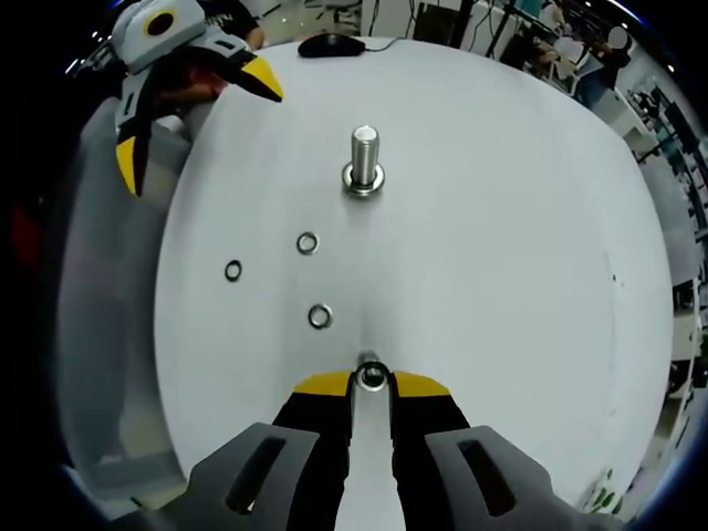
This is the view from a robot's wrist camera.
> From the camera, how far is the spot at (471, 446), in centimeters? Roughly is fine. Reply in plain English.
Along the camera's viewing axis, the spot at (471, 446) is 5 cm out.
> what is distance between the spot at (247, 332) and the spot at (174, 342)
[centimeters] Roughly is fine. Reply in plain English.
The segment joining the spot at (247, 332) and the spot at (174, 342) has a length of 9 cm.
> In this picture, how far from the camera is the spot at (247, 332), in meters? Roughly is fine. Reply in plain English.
The distance from the camera to the spot at (247, 332) is 0.17 m.
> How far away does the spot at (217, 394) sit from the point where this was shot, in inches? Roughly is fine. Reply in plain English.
In camera coordinates, the spot at (217, 394) has a depth of 6 in.
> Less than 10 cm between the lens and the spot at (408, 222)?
no
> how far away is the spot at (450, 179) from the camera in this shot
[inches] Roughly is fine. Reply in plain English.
From the viewpoint of this photo, the spot at (450, 179) is 8 in away.
